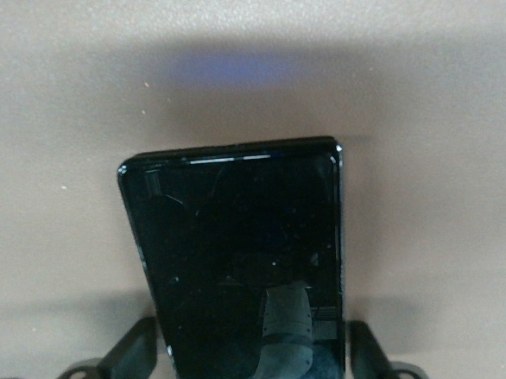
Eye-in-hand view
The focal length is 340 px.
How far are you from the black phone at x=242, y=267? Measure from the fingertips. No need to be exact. about 6 centimeters
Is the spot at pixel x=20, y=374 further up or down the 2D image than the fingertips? down
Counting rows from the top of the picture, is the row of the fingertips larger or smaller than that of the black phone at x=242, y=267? larger
